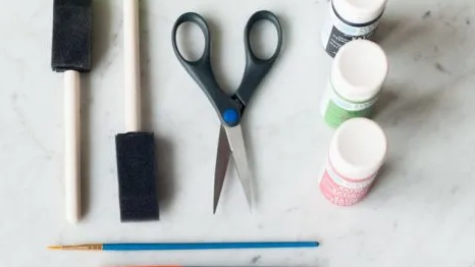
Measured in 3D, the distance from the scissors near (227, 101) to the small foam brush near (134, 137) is 6.4 cm.
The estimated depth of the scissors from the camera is 91.0 cm.
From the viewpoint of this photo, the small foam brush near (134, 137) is 90.3 cm away.
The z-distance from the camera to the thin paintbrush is 89.6 cm.
